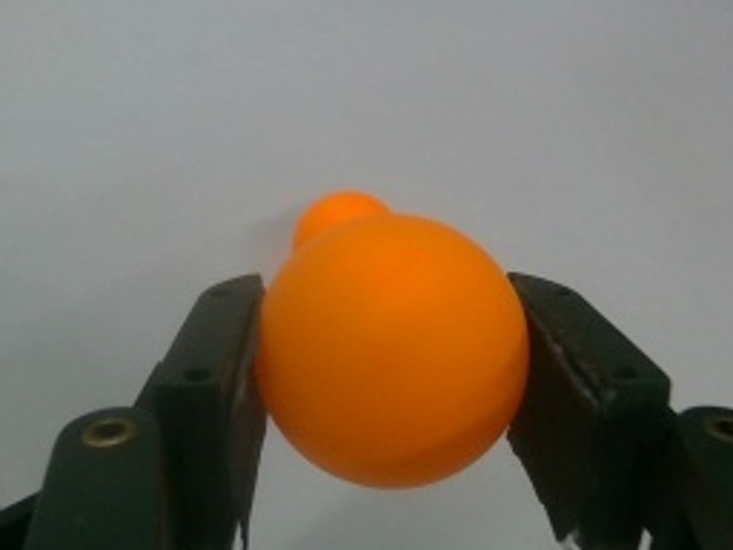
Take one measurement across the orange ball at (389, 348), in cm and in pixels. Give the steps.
True size: about 3.3 cm
Opposite edges: (295, 254), (487, 446)
Size in the image = sqrt((487 - 295)^2 + (446 - 254)^2) = 272 px
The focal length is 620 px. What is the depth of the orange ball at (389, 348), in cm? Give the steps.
Distance from the camera = focal length * true size / size in the image = 620 * 3.3 / 272 = 7.5 cm
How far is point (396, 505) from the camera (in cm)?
19.0
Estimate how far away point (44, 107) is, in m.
0.249
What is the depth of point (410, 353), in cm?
6.9
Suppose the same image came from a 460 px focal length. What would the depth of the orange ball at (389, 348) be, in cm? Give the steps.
Distance from the camera = focal length * true size / size in the image = 460 * 3.3 / 272 = 5.6 cm
